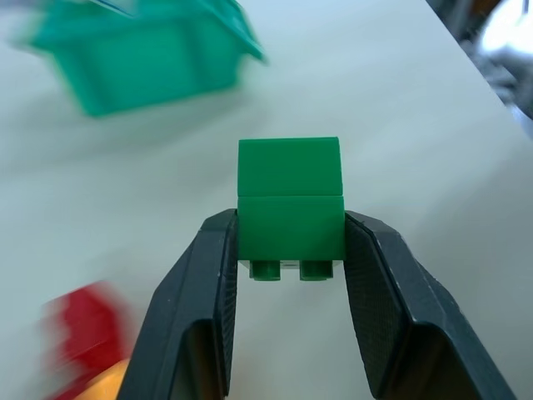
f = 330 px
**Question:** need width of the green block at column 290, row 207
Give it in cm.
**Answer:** The green block at column 290, row 207: about 3.0 cm.

